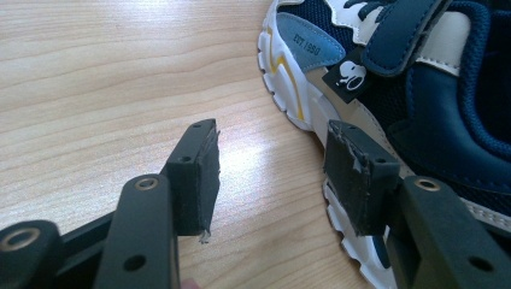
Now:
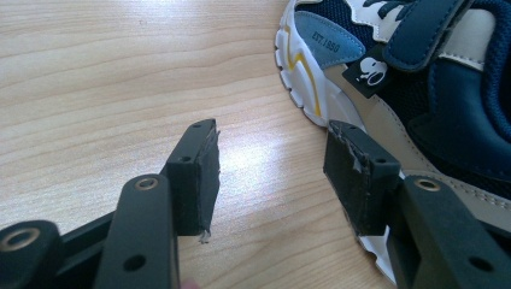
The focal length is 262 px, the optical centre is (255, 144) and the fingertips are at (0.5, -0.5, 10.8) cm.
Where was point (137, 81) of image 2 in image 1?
[113, 89]
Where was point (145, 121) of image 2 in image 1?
[120, 130]
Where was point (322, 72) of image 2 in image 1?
[304, 76]
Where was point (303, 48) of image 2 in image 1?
[284, 51]
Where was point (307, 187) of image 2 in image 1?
[293, 193]
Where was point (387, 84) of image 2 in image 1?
[366, 89]
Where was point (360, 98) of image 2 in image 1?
[341, 103]
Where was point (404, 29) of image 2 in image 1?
[382, 32]
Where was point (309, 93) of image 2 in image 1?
[291, 97]
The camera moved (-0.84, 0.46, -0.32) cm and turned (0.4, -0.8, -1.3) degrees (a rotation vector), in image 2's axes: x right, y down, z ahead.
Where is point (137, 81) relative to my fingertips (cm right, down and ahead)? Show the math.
Same point in image 1: (113, 89)
Lens distortion: small
Without the rotation = (113, 89) rotated by (-0.4, 0.8, 1.3) degrees = (119, 88)
Shift in x = 119 - 137 = -18 px
Pixels from centre = 119 - 255 = -136 px
Depth = (focal length * move right - pixels from centre * move ahead) / shift = (262 * (-0.84) - (-136) * (-0.32)) / (-18) = (-220.08 - 43.52) / (-18) = -263.6 / (-18) = 14.6 cm
Right of the camera = (x - centre x) * depth / focal length = (137 - 255) * 14.6 / 262 = -6.6 cm
Down from the camera = (y - centre y) * depth / focal length = (81 - 144) * 14.6 / 262 = -3.5 cm
Offset = (right, down, depth) - fingertips = (-6.6, -3.5, 14.6) - (0.5, -0.5, 10.8) = (-7.1, -3.0, 3.8) cm
Between the fingers? no
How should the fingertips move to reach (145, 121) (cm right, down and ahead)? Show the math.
Same point in image 1: (120, 130)
Lens distortion: small
Without the rotation = (120, 130) rotated by (-0.4, 0.8, 1.3) degrees = (125, 129)
Shift in x = 125 - 145 = -20 px
Pixels from centre = 125 - 255 = -130 px
Depth = (focal length * move right - pixels from centre * move ahead) / shift = (262 * (-0.84) - (-130) * (-0.32)) / (-20) = (-220.08 - 41.6) / (-20) = -261.68 / (-20) = 13.1 cm
Right of the camera = (x - centre x) * depth / focal length = (145 - 255) * 13.1 / 262 = -5.5 cm
Down from the camera = (y - centre y) * depth / focal length = (121 - 144) * 13.1 / 262 = -1.2 cm
Offset = (right, down, depth) - fingertips = (-5.5, -1.2, 13.1) - (0.5, -0.5, 10.8) = (-6.0, -0.7, 2.3) cm
Between the fingers? no
